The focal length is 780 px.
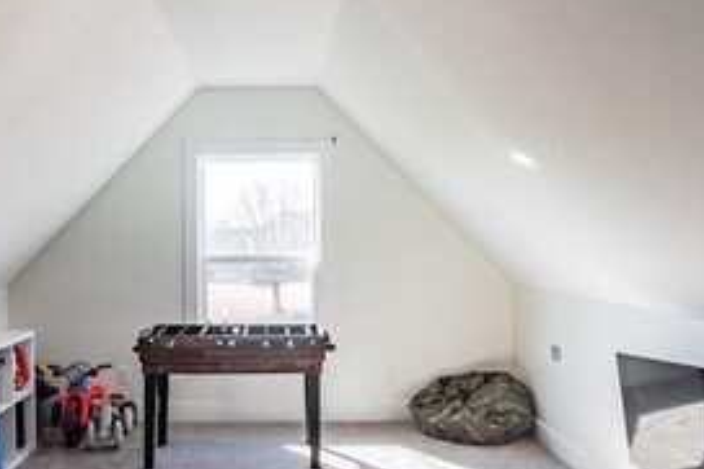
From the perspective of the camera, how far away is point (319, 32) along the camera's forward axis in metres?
4.32

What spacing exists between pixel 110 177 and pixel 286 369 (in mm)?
2164

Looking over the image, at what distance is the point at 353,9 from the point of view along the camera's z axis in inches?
147

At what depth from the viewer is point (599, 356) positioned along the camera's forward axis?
451 centimetres

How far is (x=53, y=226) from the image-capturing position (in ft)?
17.4

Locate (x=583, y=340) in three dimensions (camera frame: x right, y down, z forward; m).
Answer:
(1.33, 0.63, 4.73)

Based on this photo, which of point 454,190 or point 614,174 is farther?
point 454,190

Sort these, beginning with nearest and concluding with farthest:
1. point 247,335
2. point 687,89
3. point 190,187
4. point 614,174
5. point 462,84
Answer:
point 687,89 < point 614,174 < point 462,84 < point 247,335 < point 190,187

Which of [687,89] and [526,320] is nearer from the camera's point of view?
[687,89]

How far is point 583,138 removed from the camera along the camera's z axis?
279 centimetres

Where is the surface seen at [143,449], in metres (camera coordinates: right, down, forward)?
(-1.36, 1.40, 4.85)

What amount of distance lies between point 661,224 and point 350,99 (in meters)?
2.81

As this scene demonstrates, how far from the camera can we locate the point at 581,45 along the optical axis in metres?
2.26

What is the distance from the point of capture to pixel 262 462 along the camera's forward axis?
4.69m

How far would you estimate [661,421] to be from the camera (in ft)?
11.1

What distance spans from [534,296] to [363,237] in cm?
128

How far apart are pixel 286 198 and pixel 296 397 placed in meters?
1.52

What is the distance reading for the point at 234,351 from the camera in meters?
4.49

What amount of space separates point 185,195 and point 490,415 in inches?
106

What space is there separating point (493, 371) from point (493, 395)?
1.10ft

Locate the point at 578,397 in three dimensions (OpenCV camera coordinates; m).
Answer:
(1.32, 0.98, 4.80)

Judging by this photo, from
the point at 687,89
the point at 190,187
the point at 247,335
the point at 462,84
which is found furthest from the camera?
the point at 190,187

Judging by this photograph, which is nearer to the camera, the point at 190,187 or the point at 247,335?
the point at 247,335
